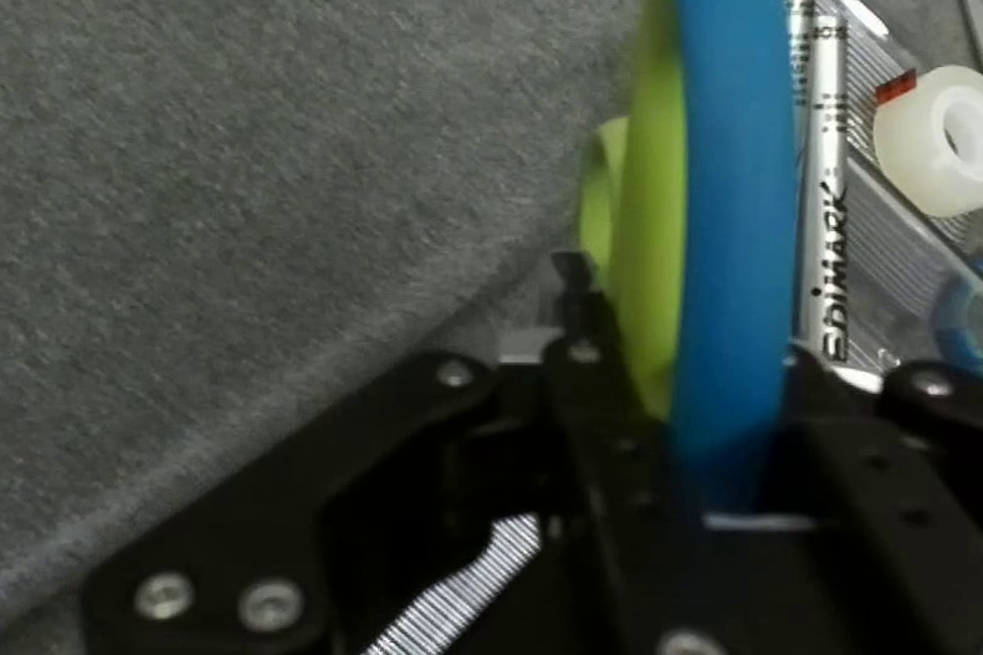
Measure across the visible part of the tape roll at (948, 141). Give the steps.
Real size ≈ 5.3 cm
Edge pixels: (926, 72), (972, 212)
Apparent size = √((972 − 926)² + (212 − 72)²) = 147 px
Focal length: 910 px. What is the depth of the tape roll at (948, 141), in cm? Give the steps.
Depth = focal length × real size ÷ apparent size = 910 × 5.3 ÷ 147 = 32.8 cm
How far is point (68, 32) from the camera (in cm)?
24.6
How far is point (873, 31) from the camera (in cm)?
35.1
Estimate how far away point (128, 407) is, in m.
0.23
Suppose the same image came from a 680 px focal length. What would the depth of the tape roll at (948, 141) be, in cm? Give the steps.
Depth = focal length × real size ÷ apparent size = 680 × 5.3 ÷ 147 = 24.5 cm
